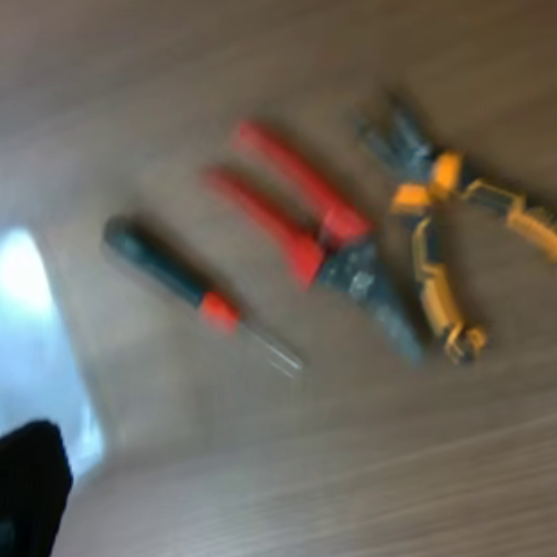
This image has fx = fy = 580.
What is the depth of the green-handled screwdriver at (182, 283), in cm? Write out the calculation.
True span ≈ 15.1 cm
Endpoints: (108, 220), (292, 377)
Apparent span = √((292 - 108)² + (377 - 220)²) = 242 px
Depth = focal length · true span / apparent span = 580 · 15.1 / 242 = 36.2 cm
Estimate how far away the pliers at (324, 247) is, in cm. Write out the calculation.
True span ≈ 5.2 cm
Endpoints: (295, 277), (359, 213)
Apparent span = √((359 - 295)² + (277 - 213)²) = 91 px
Depth = focal length · true span / apparent span = 580 · 5.2 / 91 = 33.1 cm
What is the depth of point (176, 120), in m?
0.357
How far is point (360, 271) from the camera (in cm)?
33.0
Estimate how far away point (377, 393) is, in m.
0.345
